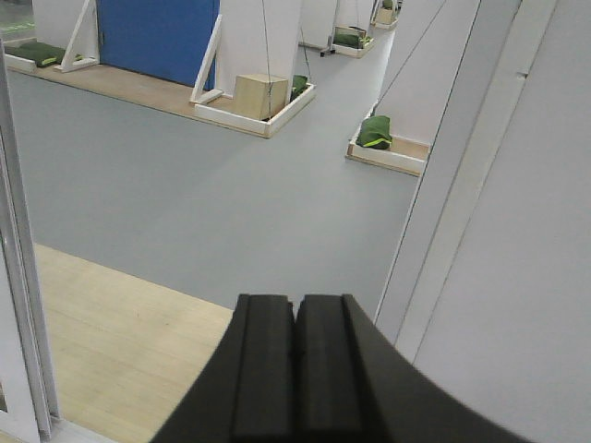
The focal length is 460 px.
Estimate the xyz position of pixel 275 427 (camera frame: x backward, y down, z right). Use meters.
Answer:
(-0.069, 0.033, -0.003)

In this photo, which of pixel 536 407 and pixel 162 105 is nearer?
pixel 536 407

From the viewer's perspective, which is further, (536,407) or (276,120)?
(276,120)

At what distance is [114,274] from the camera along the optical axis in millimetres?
1574

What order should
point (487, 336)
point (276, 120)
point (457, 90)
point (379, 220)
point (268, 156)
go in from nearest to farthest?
point (457, 90) → point (487, 336) → point (379, 220) → point (268, 156) → point (276, 120)

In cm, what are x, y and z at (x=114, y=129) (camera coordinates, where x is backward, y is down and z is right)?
(-266.2, -45.8, -105.1)

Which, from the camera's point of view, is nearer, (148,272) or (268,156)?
(148,272)

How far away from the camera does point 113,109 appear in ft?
9.560

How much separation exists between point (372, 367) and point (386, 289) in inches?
20.29

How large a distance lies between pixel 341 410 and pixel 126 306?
150.9 centimetres

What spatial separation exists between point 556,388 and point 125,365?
1.073 meters

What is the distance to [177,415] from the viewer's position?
0.073 m

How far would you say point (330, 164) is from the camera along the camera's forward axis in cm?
265.9

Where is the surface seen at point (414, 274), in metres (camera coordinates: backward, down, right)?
(-0.557, 0.081, 0.143)

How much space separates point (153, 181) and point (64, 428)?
130.0 cm

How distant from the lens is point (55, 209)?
1.887m

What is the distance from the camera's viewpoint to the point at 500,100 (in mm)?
445

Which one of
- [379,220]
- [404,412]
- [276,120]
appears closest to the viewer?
[404,412]

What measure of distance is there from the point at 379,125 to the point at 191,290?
5.635 feet

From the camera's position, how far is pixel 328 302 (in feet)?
0.351

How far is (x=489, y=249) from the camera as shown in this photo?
52.2 cm

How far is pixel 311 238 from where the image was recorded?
196.8 centimetres

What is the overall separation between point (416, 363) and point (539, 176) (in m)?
0.302
